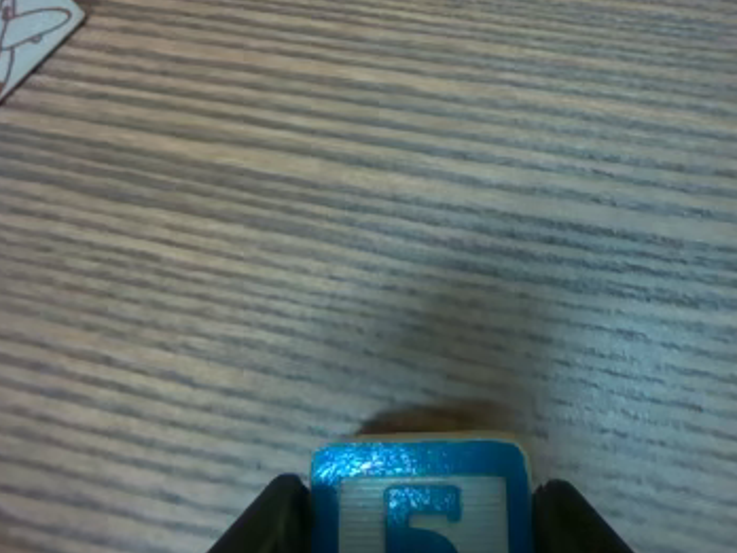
**Depth to point 649,492, please.**
0.116 metres

**Give the 3D distance separating point 649,492 and point 452,73.**
0.088 metres

**How far is point 587,318 from where the picture was taken?**
0.124 metres

**Find the depth of point 303,198.**
0.137 metres

